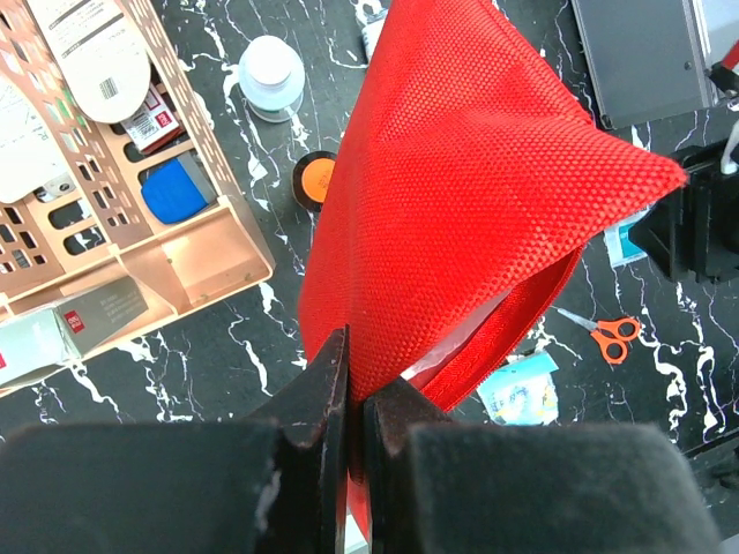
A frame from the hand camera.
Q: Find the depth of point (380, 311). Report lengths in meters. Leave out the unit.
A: 0.096
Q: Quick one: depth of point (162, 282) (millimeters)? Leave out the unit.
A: 351
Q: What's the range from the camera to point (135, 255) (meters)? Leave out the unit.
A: 0.325
